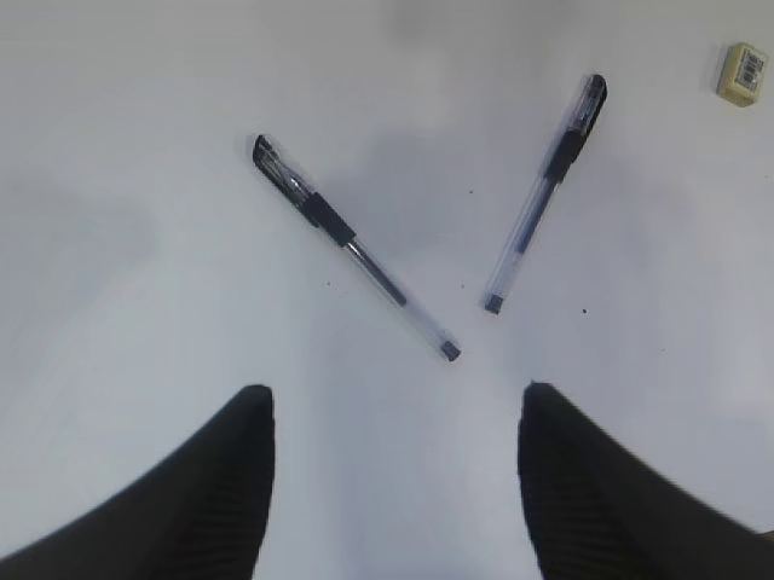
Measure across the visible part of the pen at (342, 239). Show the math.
Physical size ≈ 15.0 cm
Edges: (255, 145), (455, 359)
Size in the image = √((455 − 255)² + (359 − 145)²) = 293 px
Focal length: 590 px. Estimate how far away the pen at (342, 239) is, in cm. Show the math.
Depth = focal length × physical size / size in the image = 590 × 15.0 / 293 = 30.2 cm
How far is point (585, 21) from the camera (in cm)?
34.9
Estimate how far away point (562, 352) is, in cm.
33.2
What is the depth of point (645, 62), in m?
0.36
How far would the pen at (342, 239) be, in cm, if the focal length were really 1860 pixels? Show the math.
Depth = focal length × physical size / size in the image = 1860 × 15.0 / 293 = 95.2 cm
